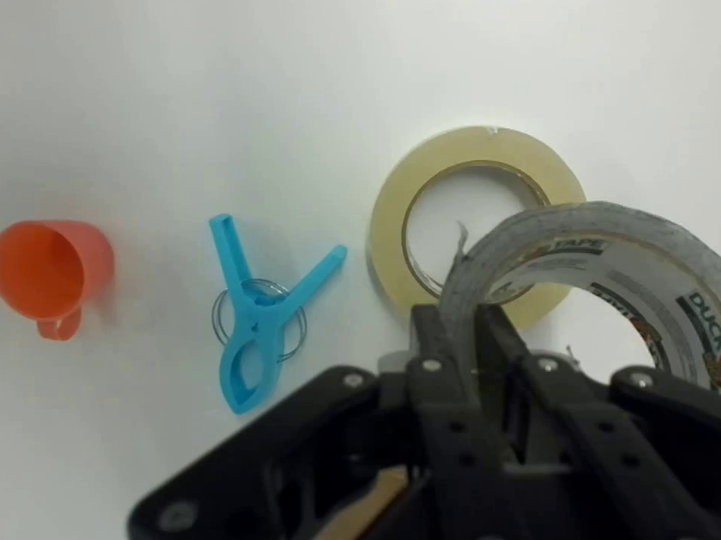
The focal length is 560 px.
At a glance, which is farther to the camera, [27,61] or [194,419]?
[194,419]

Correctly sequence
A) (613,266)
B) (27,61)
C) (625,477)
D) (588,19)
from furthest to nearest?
(27,61), (588,19), (613,266), (625,477)

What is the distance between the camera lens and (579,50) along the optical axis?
288mm

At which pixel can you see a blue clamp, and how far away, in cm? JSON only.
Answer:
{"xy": [254, 322], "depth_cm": 32.6}

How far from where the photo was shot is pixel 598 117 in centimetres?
29.6

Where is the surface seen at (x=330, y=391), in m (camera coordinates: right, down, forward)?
(-0.006, 0.025, 0.116)

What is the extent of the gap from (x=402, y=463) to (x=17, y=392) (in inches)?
14.03

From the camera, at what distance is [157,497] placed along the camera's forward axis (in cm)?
8.7

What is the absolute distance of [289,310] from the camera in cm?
32.1

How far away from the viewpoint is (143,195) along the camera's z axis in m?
0.330

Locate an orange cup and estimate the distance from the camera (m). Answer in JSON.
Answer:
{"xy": [54, 270], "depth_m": 0.329}

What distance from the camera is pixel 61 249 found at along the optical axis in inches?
13.11

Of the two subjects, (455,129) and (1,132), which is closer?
(455,129)

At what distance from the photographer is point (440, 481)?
8.4cm

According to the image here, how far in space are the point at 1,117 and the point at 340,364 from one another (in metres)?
0.250

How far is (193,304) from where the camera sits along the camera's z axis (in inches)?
13.68

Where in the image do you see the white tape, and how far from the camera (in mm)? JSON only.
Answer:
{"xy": [387, 232], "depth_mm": 304}

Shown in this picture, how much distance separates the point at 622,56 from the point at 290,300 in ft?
0.714

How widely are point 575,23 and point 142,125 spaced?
24.0 cm

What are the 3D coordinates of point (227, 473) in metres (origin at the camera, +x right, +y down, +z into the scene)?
(-0.022, 0.034, 0.092)
